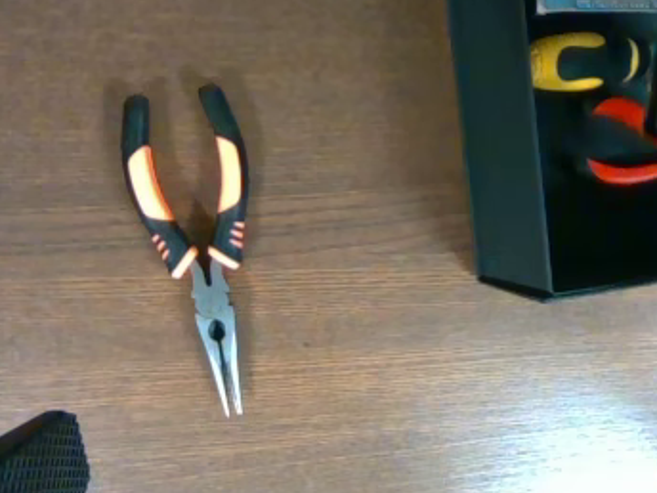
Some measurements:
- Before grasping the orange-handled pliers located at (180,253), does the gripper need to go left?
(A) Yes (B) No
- (A)
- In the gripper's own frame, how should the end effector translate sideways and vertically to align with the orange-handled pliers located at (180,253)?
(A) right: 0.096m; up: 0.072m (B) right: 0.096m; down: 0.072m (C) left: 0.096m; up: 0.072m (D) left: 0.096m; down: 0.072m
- (D)
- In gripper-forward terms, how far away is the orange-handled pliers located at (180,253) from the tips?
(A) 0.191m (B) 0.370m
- (A)
